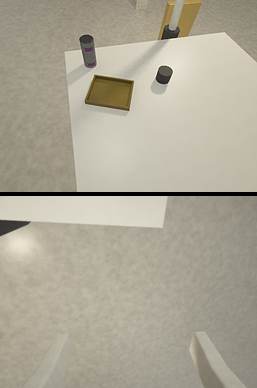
Find the real distance, not the image one, between the spot at (165, 263) and the spot at (123, 239).
Options: 1.6 feet | 2.9 feet
1.6 feet
the depth at the spot at (123, 239)?
Options: 2.4 feet | 4.4 feet | 8.0 feet
4.4 feet
What's the camera's distance to the spot at (77, 347)?
Options: 3.7 feet | 8.5 feet | 5.6 feet
5.6 feet
Estimate the distance that separates the spot at (20, 295) and the spot at (217, 311).
Options: 20.0 feet | 12.1 feet | 7.3 feet | 33.0 feet
7.3 feet
Quick one: the spot at (165, 263) nearer the lens than the spot at (142, 205)?
Options: No | Yes
No
Give the depth of the spot at (20, 295) relative to the camera.
Options: 4.3 feet | 7.9 feet
4.3 feet
